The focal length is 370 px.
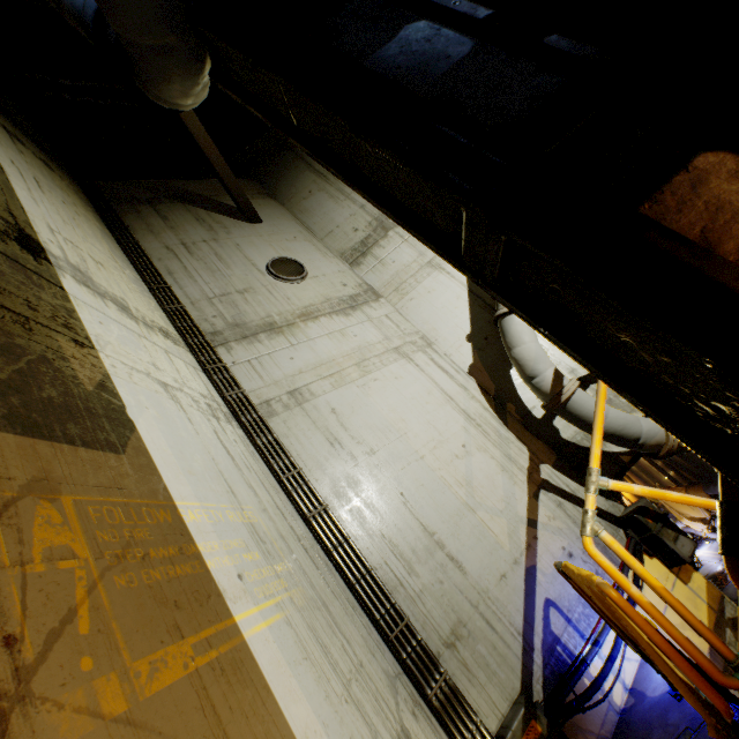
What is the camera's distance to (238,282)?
6.91 meters

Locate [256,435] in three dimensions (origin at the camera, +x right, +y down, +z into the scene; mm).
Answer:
(-1456, 858, 4777)

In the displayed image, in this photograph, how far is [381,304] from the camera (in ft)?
25.3

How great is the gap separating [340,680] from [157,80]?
4.15 m

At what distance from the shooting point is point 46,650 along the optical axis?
1.22 metres

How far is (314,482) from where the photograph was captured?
4629mm

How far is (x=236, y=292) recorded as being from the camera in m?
6.69

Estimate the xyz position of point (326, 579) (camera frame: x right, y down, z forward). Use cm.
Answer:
(-42, 203, 358)

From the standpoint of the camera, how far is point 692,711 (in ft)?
10.5

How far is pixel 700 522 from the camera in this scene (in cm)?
1755

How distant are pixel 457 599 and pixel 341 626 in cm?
165

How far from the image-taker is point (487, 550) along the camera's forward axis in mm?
4641

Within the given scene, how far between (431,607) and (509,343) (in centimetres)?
380

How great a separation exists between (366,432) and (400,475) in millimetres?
773

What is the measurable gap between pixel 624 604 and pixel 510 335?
3.77 metres

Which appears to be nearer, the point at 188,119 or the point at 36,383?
the point at 36,383

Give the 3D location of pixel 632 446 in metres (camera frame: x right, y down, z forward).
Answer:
(3.74, 1.09, 5.26)

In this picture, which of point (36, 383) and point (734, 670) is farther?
point (734, 670)

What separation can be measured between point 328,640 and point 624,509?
5.13 meters

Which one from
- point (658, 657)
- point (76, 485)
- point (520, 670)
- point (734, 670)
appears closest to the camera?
point (76, 485)

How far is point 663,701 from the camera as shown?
351 cm

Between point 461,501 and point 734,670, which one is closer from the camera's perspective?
point 734,670

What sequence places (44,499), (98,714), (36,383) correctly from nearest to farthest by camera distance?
1. (98,714)
2. (44,499)
3. (36,383)
